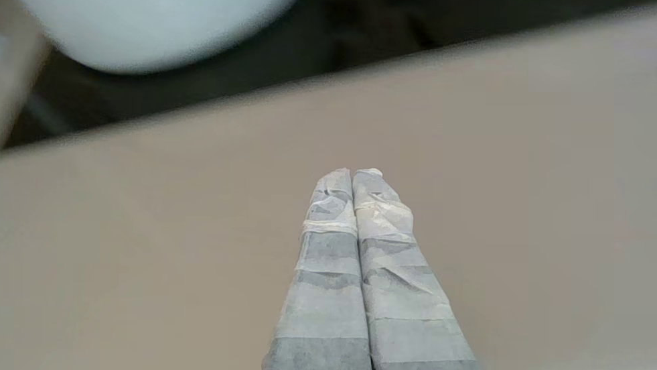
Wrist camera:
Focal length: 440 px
how much further is the spot at pixel (x=96, y=170) than the spot at pixel (x=121, y=250) from the cam 2.2 in
Which object lies further away from the lens, the spot at pixel (x=255, y=344) or the spot at pixel (x=112, y=39)? The spot at pixel (x=112, y=39)
Estimate depth: the spot at pixel (x=537, y=226). 10.4 in
How far from the camera would you say the spot at pixel (x=314, y=41) is? 16.3 in
Based on this photo, what's the distance between the spot at pixel (x=112, y=39) and the spot at pixel (x=121, y=250)? 8.1 in
The spot at pixel (x=96, y=170) to the spot at pixel (x=314, y=41), how far? 8.9 in
Camera distance of the spot at pixel (x=82, y=315)? 11.4 in
I need the actual distance from the spot at pixel (x=82, y=315) to the spot at pixel (x=537, y=226), not the on-screen one. 12.0 in
